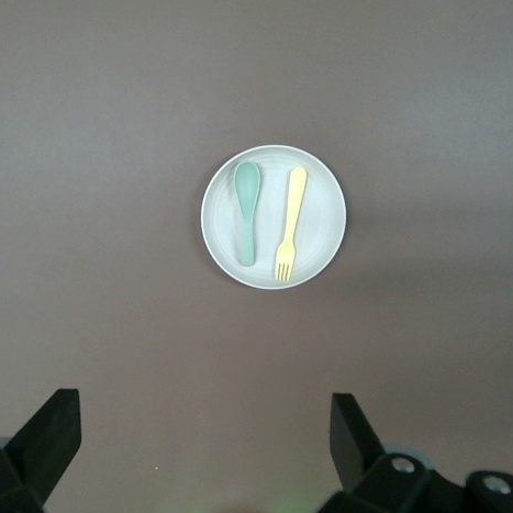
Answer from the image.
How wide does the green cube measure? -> I can't answer that: there isn't a green cube in the photo.
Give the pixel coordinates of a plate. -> <321, 224>
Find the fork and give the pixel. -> <290, 221>
